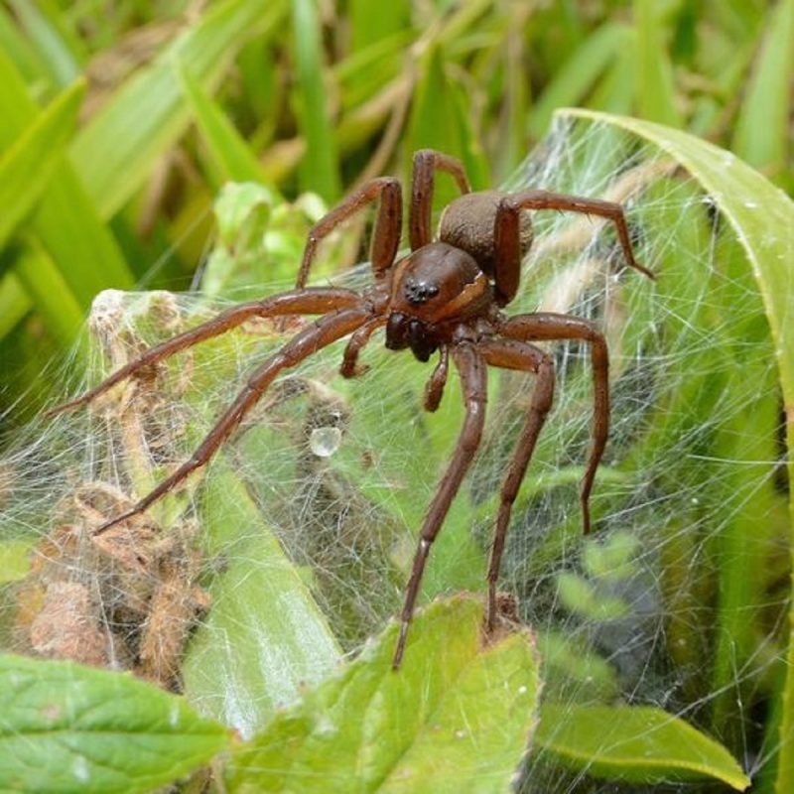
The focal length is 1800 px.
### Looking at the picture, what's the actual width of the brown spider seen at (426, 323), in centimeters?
5.6 centimeters

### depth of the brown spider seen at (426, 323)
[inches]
6.6 inches

